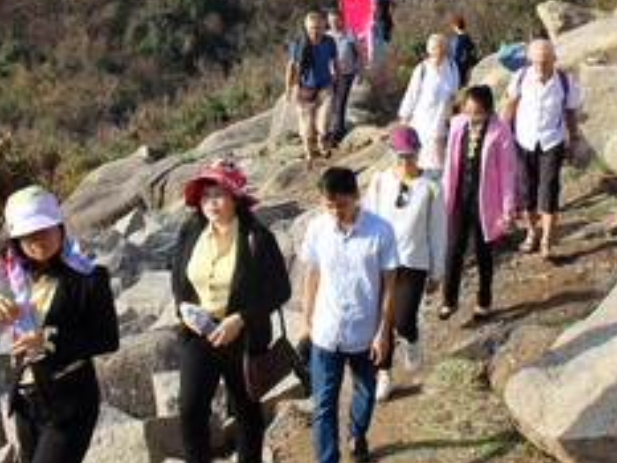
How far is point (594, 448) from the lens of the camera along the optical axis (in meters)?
5.71

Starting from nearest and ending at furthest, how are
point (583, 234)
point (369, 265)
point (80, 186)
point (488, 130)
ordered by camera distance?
point (369, 265) < point (488, 130) < point (583, 234) < point (80, 186)

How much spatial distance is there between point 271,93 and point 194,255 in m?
17.2

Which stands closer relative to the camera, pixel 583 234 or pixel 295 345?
pixel 295 345

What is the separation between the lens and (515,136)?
28.0 feet

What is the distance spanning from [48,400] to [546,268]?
15.6 ft

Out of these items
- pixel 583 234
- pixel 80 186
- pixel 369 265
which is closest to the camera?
pixel 369 265

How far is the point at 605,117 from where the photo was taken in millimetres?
11239

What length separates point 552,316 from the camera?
7.76 metres

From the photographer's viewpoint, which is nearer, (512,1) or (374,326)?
(374,326)

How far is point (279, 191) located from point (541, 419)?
25.8 feet

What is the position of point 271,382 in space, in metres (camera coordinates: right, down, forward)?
(-0.21, 0.85, 7.48)

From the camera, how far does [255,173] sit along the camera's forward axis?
15.4 meters

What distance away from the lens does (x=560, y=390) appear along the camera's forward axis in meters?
6.10

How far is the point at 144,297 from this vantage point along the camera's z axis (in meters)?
9.53

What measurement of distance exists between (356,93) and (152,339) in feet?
29.9

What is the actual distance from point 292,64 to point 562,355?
6.84m

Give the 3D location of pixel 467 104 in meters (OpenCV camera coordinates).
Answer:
(0.94, -0.75, 7.71)

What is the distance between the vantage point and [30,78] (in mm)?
31338

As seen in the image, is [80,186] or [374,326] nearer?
[374,326]

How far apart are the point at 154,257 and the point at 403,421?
16.8 ft

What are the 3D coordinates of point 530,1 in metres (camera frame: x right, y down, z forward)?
(3.65, -3.78, 21.22)

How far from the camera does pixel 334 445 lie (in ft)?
19.0
